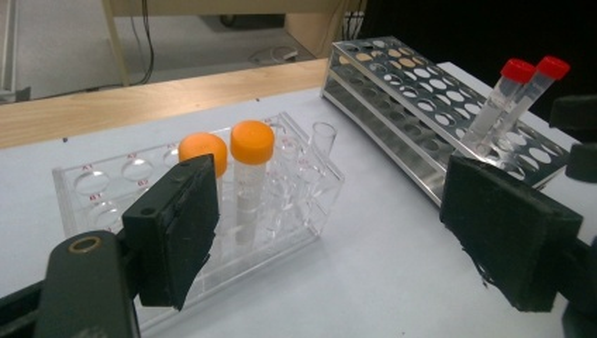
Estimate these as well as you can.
i wonder if the orange cap located at (251, 137) is wider than 0.79 centimeters
Yes or no?

Yes

Which sits in front relative to the camera, the red cap located at (517, 71) or the orange cap located at (251, 137)?

The orange cap

need distance the orange cap located at (251, 137) to the red cap located at (517, 71)
In centimetres, please.

~21.9 centimeters

